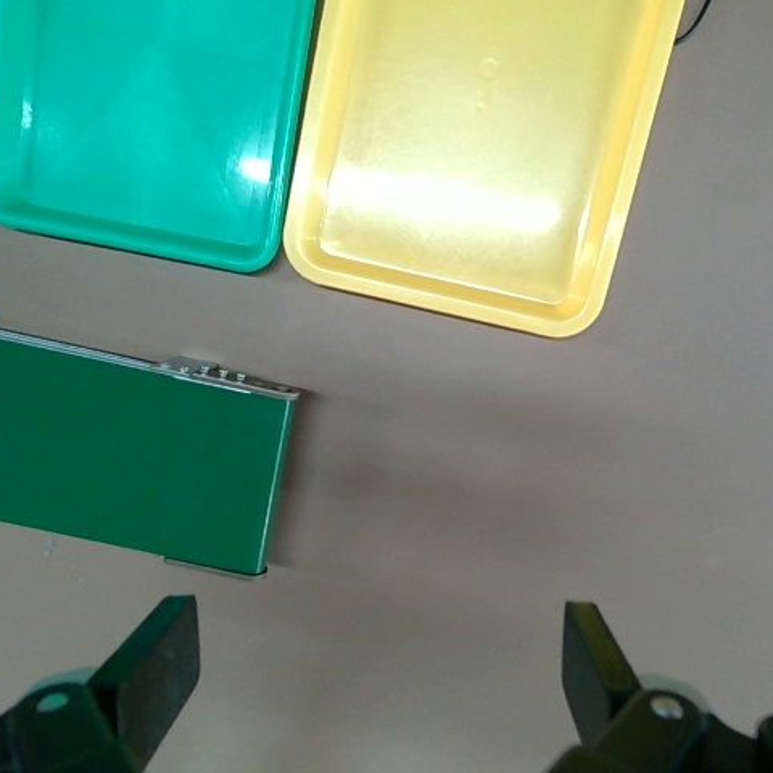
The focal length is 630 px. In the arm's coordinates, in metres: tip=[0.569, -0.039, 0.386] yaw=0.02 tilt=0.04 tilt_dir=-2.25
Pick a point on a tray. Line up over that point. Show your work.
Tray: pixel (475, 129)
Going straight down, the gripper lands at: (421, 393)
Gap right in the picture ≈ 0.048 m
Gap up in the picture ≈ 0.219 m
Picture right, in the arm's axes = (cos(yaw), sin(yaw)) = (cos(0.02), sin(0.02)) = (1.000, 0.020)
Picture up, in the arm's axes = (-sin(yaw), cos(yaw)) = (-0.020, 1.000)
Move = gap right × picture right + gap up × picture up = 0.048 × (1.000, 0.020) + 0.219 × (-0.020, 1.000) = (0.044, 0.220) m
Goal = tip + move = (0.569, -0.039) + (0.044, 0.220) = (0.613, 0.181) m
Distance to move = √(0.044² + 0.220²) = 0.224 m
Lined up already (within 0.02 m)? 0.224 ≥ 0.02, so no
